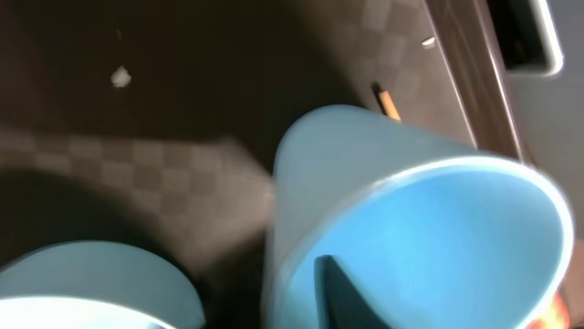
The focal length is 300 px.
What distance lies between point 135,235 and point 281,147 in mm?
84

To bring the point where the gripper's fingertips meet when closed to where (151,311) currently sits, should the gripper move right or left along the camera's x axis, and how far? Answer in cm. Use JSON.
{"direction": "left", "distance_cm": 5.2}

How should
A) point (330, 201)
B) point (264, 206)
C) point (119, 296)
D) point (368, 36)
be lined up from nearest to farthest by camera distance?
point (330, 201) → point (119, 296) → point (368, 36) → point (264, 206)

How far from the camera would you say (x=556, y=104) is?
13.3cm

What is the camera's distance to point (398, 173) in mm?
78

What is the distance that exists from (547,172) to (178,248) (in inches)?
8.28

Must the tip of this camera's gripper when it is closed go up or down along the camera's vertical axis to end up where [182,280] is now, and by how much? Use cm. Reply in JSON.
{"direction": "down", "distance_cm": 2.4}

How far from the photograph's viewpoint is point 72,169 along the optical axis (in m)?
0.13

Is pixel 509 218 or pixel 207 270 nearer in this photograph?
pixel 509 218

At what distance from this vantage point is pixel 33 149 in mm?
121

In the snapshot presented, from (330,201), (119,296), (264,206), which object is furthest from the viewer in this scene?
(264,206)

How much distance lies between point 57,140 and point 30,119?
0.46 inches

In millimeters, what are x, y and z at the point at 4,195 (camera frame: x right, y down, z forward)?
(-124, 13, 126)

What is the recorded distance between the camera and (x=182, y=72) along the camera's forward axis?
12.0 centimetres

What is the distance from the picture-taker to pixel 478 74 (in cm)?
13.5

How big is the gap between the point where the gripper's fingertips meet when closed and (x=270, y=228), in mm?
62

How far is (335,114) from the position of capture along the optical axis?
0.429 feet

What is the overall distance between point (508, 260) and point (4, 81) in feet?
0.59

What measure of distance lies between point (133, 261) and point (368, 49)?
5.50 inches

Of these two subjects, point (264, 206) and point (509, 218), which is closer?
point (509, 218)

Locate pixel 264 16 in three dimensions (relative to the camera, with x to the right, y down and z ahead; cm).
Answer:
(-1.2, -5.9, 11.7)

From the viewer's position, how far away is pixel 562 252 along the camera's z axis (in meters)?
0.07

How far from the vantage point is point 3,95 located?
0.11 meters

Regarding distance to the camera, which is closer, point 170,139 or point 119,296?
point 119,296

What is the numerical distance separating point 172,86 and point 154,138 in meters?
0.02

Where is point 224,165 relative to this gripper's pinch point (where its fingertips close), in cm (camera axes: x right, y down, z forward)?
(-3.1, -3.3, 4.3)

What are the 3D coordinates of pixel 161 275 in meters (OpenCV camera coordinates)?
(-0.061, 0.050, 0.134)
